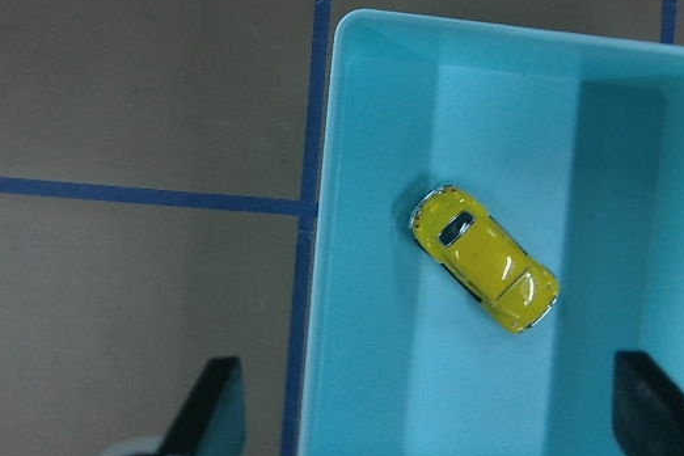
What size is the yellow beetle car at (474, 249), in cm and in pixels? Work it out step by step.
Actual size ~ 10.8 cm
Opposite edges: (423, 199), (543, 316)
Size in the image = sqrt((543 - 423)**2 + (316 - 199)**2) = 168 px
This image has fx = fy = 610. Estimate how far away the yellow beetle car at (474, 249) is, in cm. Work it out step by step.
Depth = focal length * actual size / size in the image = 610 * 10.8 / 168 = 39.2 cm
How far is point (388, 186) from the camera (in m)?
0.403
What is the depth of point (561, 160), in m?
0.416
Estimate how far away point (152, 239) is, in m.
0.395
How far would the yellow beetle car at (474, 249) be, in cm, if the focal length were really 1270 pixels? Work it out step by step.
Depth = focal length * actual size / size in the image = 1270 * 10.8 / 168 = 81.6 cm
